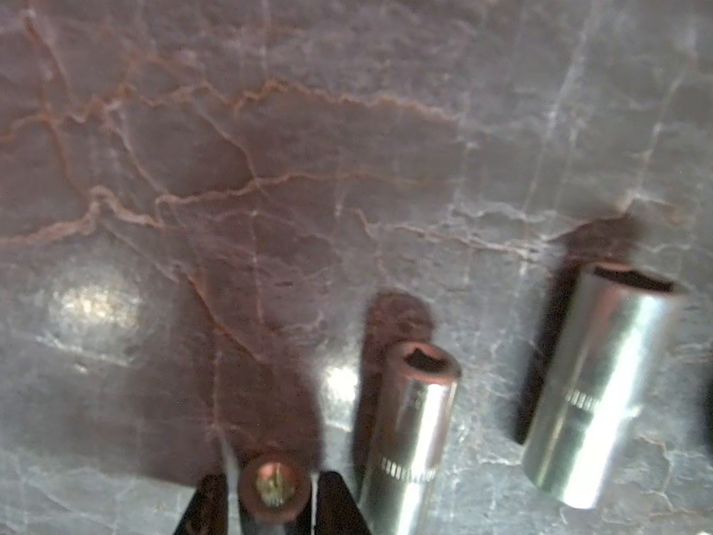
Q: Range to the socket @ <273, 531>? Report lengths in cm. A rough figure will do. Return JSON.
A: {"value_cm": 8}
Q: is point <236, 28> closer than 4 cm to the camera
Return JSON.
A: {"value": false}
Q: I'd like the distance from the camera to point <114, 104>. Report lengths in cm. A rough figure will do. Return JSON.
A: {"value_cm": 6}
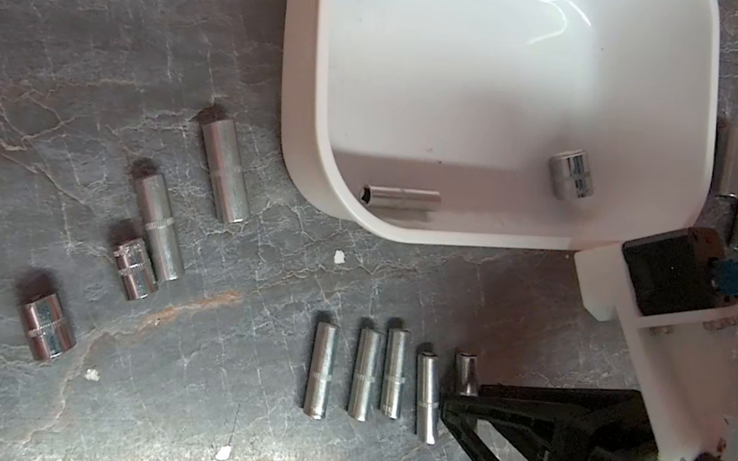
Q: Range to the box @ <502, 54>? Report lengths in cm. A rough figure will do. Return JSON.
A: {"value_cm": 36}
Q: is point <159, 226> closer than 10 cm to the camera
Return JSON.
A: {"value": false}
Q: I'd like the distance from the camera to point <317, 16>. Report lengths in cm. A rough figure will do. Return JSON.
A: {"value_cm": 22}
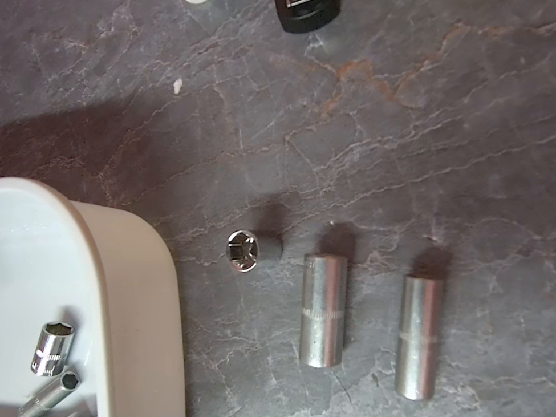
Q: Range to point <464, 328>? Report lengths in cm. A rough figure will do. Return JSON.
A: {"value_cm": 15}
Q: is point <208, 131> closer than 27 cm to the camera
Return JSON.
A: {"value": true}
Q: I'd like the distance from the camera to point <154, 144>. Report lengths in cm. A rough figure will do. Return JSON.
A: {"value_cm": 23}
